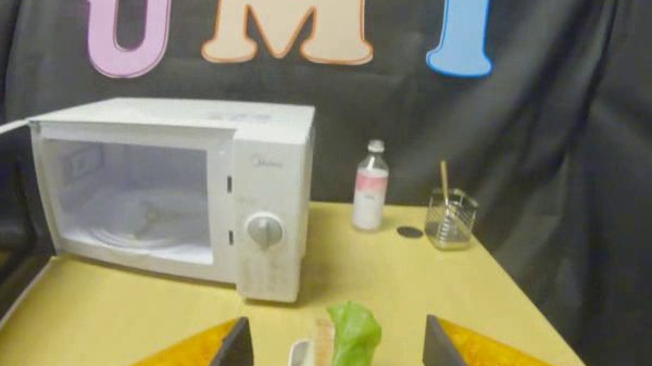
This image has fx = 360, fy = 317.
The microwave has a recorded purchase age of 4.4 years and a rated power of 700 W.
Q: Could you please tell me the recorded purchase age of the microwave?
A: The microwave's recorded purchase age is 4.4 years.
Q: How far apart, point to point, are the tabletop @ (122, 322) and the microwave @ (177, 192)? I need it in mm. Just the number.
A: 335
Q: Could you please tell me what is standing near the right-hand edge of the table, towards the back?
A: It is a small metallic-looking mesh container with a thin wooden-coloured stick poking out of it.
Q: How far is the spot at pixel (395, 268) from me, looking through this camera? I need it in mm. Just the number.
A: 588
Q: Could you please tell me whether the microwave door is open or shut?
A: The microwave door is open.
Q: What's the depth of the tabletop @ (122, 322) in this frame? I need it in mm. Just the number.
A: 375
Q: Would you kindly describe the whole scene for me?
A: A white microwave sits on the left of a yellow table, with a bottle and a small mesh container further back on the right. Something leafy and green is at the bottom centre, between two orange and black gripper fingers. Behind the table hangs a dark cloth with large colourful letters on it.
